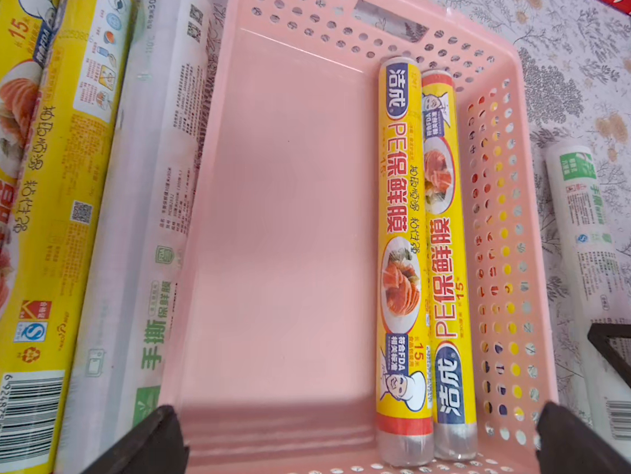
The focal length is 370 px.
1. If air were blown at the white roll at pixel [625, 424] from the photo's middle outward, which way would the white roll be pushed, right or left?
Right.
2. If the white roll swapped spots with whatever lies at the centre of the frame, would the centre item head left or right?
Right.
